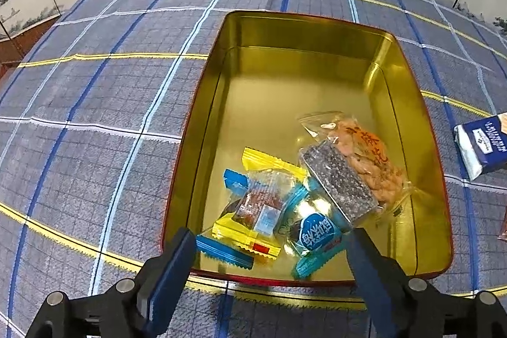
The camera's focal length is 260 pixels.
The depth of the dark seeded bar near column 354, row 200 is 158 mm.
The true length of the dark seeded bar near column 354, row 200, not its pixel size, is 57 mm.
